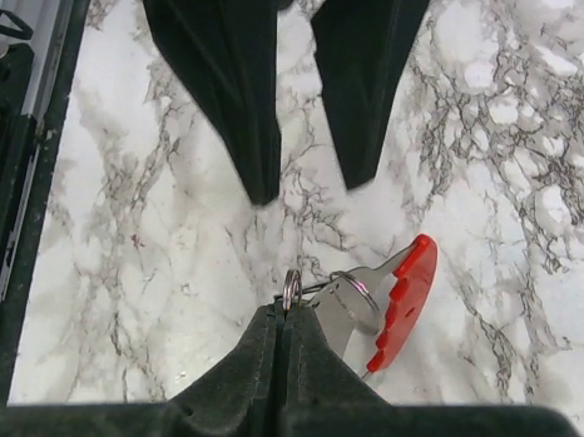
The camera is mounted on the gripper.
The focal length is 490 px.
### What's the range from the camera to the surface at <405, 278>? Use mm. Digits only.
194

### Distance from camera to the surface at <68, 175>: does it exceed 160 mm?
yes

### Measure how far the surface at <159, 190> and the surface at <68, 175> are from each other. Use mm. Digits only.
82

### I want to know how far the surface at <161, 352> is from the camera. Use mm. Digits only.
310

